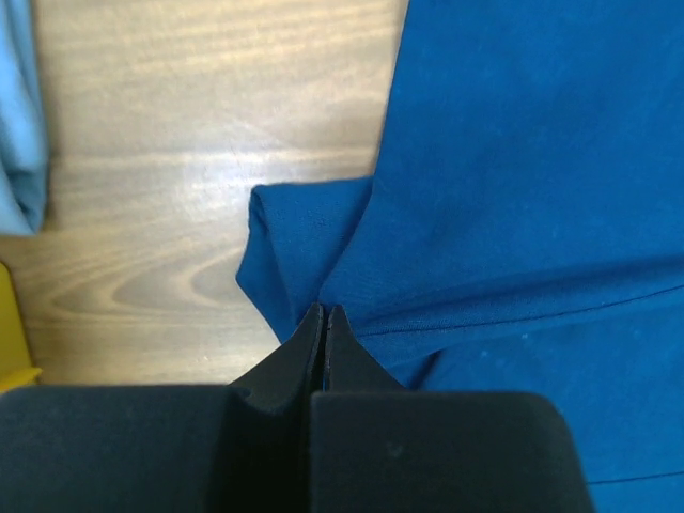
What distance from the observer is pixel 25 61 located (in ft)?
0.51

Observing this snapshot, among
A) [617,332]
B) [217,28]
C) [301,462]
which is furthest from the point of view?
[617,332]

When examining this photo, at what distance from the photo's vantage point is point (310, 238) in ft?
0.58

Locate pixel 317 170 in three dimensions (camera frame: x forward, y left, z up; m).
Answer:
(0.174, 0.011, 0.038)

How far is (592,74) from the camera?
0.17m

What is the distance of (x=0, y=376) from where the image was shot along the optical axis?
166 mm

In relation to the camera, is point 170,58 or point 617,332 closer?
point 170,58

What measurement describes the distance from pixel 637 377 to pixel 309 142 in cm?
18.1

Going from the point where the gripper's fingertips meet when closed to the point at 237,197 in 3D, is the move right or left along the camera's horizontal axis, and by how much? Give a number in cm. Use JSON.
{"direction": "left", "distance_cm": 3.9}

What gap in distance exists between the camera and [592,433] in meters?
0.19

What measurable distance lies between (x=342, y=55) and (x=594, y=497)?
234 millimetres

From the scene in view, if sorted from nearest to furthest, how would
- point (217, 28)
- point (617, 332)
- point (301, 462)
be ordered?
1. point (301, 462)
2. point (217, 28)
3. point (617, 332)

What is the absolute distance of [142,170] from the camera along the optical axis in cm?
17.4

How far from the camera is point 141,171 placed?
0.570 ft

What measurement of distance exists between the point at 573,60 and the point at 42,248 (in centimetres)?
23.5

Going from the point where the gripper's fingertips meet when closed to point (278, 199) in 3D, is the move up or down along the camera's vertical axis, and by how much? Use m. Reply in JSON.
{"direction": "up", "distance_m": 0.045}

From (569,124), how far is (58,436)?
0.623 ft

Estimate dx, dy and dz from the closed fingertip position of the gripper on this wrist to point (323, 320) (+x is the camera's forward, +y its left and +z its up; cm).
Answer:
(-2.3, 0.0, 0.1)

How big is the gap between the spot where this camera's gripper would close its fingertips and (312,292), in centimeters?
3.0

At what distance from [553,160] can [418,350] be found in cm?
9.6

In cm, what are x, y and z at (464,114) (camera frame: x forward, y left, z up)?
(16.8, -4.8, 5.9)

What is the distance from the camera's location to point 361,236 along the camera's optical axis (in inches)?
6.73

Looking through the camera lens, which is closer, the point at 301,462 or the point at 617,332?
the point at 301,462

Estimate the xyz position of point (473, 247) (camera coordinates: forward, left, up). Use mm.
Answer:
(174, -54, 6)

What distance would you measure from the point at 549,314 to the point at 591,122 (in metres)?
0.08

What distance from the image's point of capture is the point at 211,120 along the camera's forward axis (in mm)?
169

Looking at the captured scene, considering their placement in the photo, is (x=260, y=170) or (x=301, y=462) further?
(x=260, y=170)
